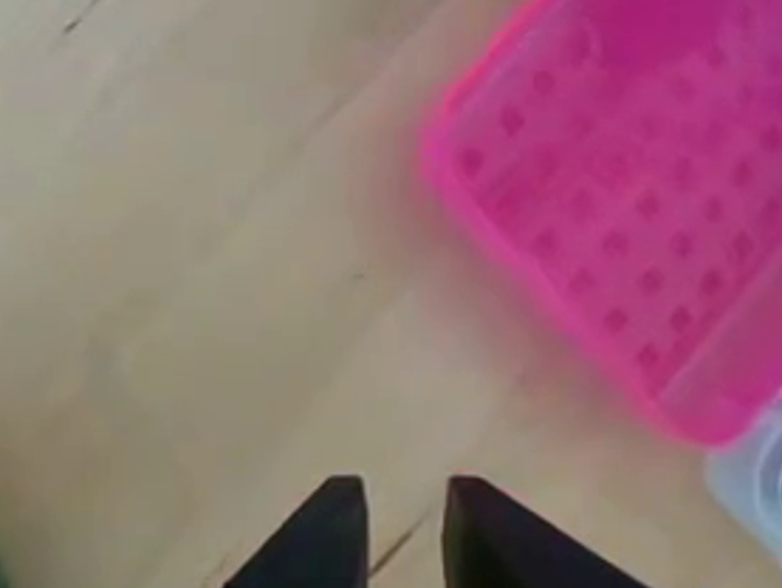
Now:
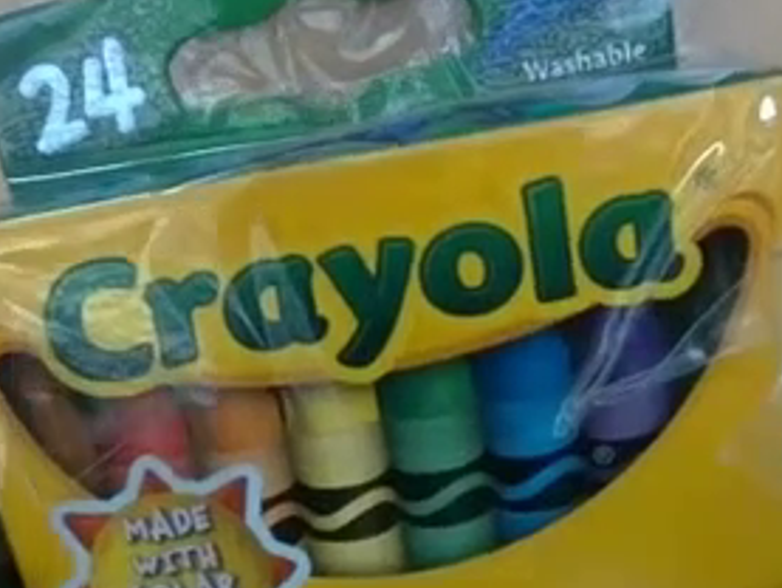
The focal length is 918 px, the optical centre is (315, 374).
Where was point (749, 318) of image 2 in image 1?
out of view
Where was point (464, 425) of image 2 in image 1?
out of view
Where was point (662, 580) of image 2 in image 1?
out of view
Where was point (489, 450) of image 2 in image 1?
out of view
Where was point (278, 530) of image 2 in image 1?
out of view
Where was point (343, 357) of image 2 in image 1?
out of view
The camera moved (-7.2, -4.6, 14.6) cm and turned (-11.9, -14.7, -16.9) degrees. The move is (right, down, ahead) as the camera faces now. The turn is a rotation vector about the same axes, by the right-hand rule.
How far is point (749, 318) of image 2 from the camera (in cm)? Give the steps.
In image 1: out of view, so can't triangulate
Estimated depth: about 7.2 cm
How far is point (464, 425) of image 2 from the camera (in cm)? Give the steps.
In image 1: out of view, so can't triangulate
Estimated depth: about 7.4 cm
